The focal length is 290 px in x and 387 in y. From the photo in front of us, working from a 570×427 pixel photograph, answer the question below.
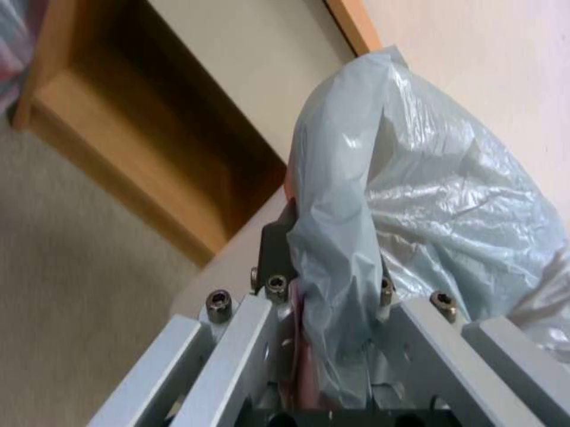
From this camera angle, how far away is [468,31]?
0.632 m

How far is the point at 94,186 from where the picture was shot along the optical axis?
1.563 ft

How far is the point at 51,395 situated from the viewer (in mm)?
349

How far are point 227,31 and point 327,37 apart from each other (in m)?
0.119

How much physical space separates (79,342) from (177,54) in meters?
0.475

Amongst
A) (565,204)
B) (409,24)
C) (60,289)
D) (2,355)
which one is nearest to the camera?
(2,355)

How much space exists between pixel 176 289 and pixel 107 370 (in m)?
0.149

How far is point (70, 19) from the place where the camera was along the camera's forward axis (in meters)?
0.370

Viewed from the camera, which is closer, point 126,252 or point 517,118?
point 126,252

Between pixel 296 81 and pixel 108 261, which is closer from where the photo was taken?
pixel 296 81

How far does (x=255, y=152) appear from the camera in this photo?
2.463 feet

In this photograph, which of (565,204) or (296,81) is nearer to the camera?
(296,81)

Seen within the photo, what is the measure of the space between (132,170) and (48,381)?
9.61 inches

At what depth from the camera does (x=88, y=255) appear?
1.428ft

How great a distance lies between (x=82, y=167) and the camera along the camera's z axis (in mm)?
464

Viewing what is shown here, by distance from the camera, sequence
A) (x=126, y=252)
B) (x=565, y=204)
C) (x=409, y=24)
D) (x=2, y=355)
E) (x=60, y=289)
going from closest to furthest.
(x=2, y=355) → (x=60, y=289) → (x=126, y=252) → (x=409, y=24) → (x=565, y=204)

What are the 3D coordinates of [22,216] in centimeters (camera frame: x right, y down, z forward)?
(-35.9, 0.3, 39.1)

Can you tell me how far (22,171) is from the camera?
0.408m

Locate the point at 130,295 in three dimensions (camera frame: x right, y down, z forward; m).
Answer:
(-0.249, 0.100, 0.462)

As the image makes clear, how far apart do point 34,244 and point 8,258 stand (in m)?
0.030

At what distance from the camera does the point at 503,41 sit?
63.7cm

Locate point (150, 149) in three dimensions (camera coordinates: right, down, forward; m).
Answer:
(-0.239, -0.086, 0.513)

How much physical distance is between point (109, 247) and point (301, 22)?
39.0 cm
